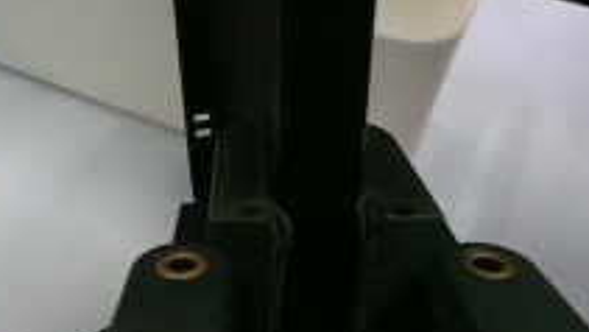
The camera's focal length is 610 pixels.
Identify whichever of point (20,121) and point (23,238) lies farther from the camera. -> Point (20,121), I'd say.
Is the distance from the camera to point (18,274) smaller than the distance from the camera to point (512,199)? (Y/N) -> Y
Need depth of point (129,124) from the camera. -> 31 cm.
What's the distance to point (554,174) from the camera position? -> 31 cm.
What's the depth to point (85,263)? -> 25 cm from the camera.
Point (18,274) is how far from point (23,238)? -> That's roughly 2 cm.
